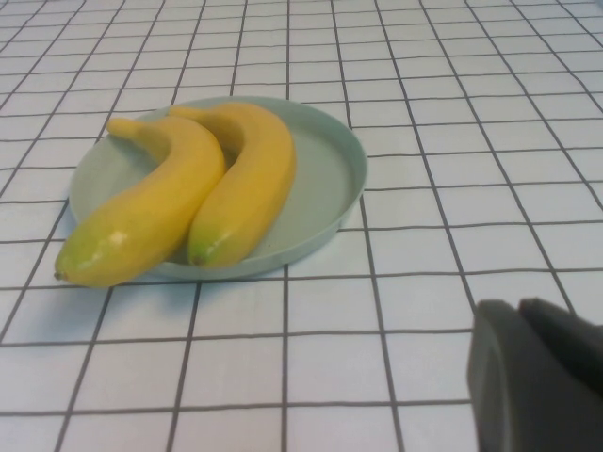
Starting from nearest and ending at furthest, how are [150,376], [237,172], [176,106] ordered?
[150,376] → [237,172] → [176,106]

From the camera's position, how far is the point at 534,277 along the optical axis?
1.021ft

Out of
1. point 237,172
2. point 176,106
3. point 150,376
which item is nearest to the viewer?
point 150,376

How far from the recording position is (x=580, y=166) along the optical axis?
1.269ft

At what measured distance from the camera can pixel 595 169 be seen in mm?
383

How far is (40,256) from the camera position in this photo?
1.131ft

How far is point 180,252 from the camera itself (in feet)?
1.07

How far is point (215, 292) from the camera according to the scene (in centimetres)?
31.5

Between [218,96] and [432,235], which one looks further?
[218,96]

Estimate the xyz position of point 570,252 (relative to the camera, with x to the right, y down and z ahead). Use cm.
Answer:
(15.2, 0.8, 32.5)

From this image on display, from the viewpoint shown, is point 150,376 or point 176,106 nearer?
point 150,376

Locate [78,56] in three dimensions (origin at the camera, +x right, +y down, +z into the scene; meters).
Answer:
(-0.215, -0.177, 0.562)

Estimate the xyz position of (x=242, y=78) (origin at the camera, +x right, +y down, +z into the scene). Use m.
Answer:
(-0.051, -0.143, 0.512)

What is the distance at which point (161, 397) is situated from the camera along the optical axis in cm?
26.6

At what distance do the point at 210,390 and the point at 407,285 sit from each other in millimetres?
118

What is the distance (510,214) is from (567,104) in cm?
15.6

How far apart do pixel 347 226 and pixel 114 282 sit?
0.14 m

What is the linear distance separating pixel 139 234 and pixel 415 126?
0.24m

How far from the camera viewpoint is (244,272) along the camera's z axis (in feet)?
1.03

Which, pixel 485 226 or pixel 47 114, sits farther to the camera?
pixel 47 114

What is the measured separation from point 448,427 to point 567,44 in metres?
0.43

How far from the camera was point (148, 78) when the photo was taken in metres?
0.52

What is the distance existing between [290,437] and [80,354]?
0.12 m
